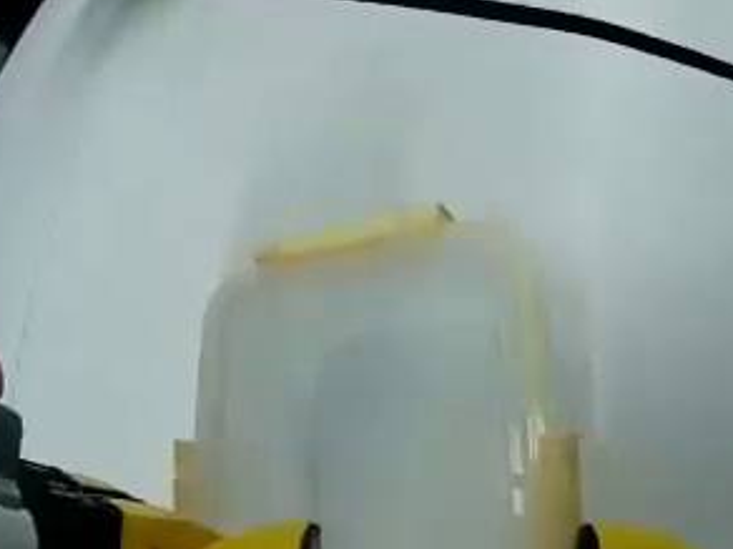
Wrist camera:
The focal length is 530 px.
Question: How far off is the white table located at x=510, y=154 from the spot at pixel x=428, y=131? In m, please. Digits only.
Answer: 0.045

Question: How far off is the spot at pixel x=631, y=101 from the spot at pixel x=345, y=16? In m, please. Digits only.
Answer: 0.192

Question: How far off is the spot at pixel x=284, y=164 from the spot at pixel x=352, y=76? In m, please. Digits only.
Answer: 0.061

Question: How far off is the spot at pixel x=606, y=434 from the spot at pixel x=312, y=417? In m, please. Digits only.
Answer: 0.120

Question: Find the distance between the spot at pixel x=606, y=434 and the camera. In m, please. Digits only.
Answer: 0.162

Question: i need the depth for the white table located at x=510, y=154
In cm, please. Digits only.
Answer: 21.7

